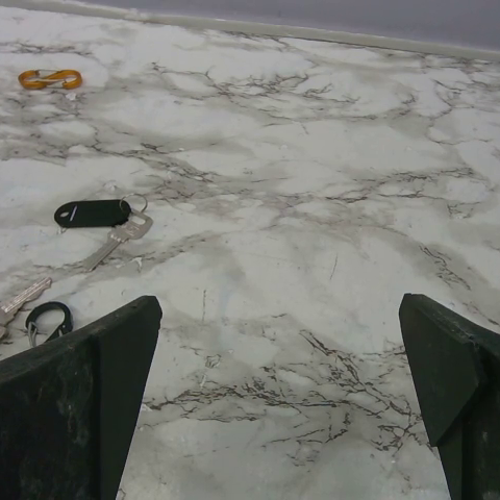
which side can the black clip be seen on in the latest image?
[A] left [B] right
A
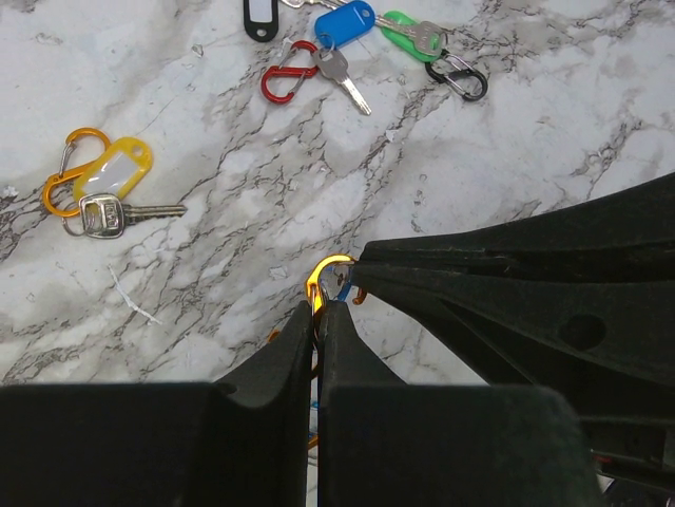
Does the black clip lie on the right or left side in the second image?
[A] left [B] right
B
